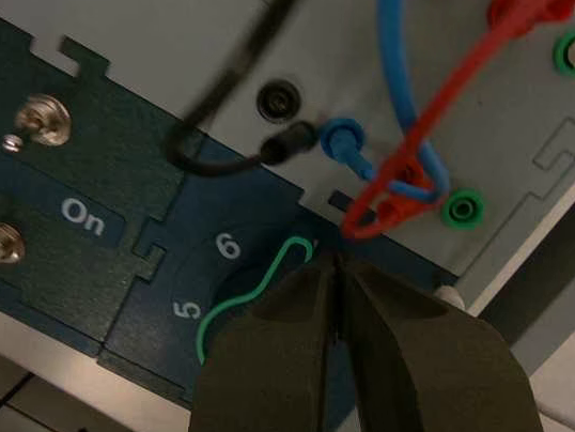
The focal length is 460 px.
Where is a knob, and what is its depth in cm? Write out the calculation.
Location: (43, 123)
Edges: (30, 96), (38, 142)
Size in the image = sqrt((38 - 30)**2 + (142 - 96)**2) = 47 px
True size ~ 1.5 cm
Depth = focal length * true size / size in the image = 460 * 1.5 / 47 = 14.7 cm
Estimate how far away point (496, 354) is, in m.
0.073
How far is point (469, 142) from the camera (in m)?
0.141
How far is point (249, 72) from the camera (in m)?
0.140
